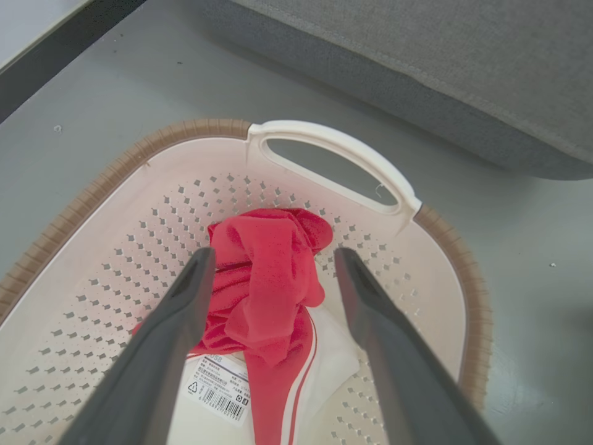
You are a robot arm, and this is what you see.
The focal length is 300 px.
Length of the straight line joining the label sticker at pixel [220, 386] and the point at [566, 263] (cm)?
37.1 cm
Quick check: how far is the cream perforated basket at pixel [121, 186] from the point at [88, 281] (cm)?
6.9 cm
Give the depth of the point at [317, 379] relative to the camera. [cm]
24.6 cm
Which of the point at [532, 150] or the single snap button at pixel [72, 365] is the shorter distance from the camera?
No single snap button in view, so I can't say.
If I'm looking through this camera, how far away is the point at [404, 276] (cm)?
17.3 cm
